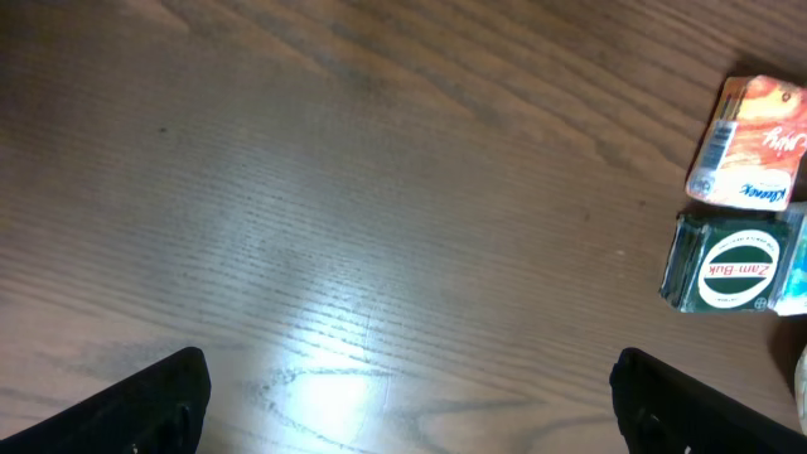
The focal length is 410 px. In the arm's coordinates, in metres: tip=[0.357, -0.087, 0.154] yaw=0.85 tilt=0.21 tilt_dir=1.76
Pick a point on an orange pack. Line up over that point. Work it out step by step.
Orange pack: pixel (754, 139)
Spot straight below the gripper: (370, 205)
Error right in the picture ~ 0.220 m
Error up in the picture ~ 0.044 m
Picture right, in the arm's axes = (cos(yaw), sin(yaw)) = (cos(0.85), sin(0.85)) = (0.660, 0.751)
Picture up, in the arm's axes = (-sin(yaw), cos(yaw)) = (-0.751, 0.660)
Move = error right * picture right + error up * picture up = 0.220 * (0.660, 0.751) + 0.044 * (-0.751, 0.660) = (0.112, 0.194) m
Target = tip + move = (0.357, -0.087) + (0.112, 0.194) = (0.469, 0.107) m
Distance to move = sqrt(0.112**2 + 0.194**2) = 0.224 m
Already lined up (within 0.02 m)? 0.224 >= 0.02, so no
